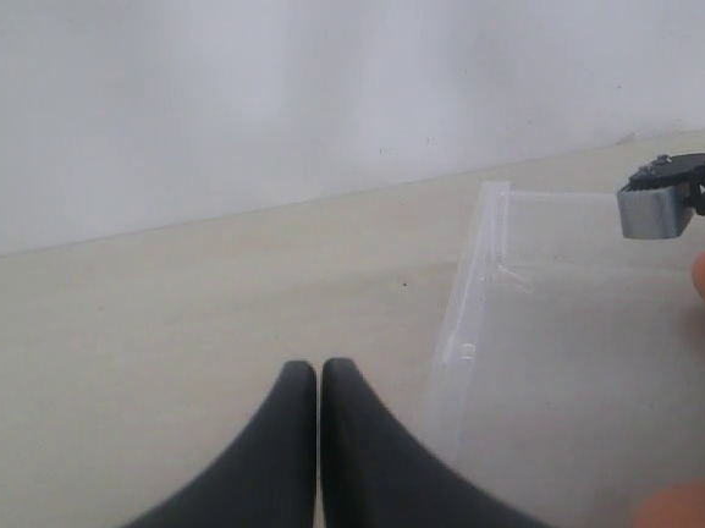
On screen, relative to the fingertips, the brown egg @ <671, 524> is lower.
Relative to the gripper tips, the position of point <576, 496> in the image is lower.
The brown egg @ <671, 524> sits 19.1 cm from the gripper's fingertips.
